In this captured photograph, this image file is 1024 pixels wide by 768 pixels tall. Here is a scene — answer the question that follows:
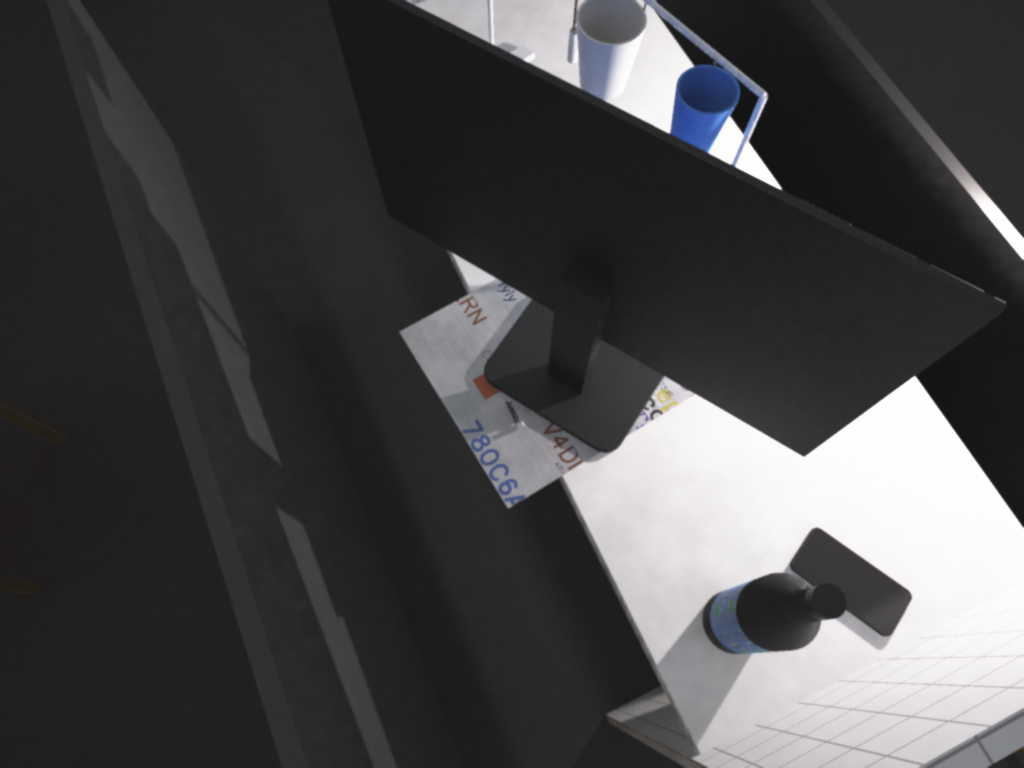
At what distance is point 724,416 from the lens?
1.010 meters

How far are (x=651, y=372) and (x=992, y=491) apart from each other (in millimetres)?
473

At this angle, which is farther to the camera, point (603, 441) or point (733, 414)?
point (603, 441)

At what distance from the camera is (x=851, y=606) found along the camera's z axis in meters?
0.910

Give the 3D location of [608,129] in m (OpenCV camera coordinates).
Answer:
(0.076, -0.200, 0.576)

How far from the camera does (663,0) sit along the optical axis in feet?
5.012

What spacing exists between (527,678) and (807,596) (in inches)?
47.33

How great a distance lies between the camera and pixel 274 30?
2.444m

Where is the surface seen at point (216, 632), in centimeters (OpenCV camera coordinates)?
(-70.8, 59.5, 175.3)

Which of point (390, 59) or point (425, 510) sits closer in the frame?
point (390, 59)

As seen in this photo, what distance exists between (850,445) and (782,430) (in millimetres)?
241

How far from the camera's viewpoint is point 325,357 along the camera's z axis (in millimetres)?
2011

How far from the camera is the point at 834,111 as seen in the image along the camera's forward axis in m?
1.190

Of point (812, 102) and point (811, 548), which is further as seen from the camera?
point (812, 102)

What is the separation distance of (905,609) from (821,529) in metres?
0.133

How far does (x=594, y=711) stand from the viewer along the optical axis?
1.686m

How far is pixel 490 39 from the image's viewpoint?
1.150 metres
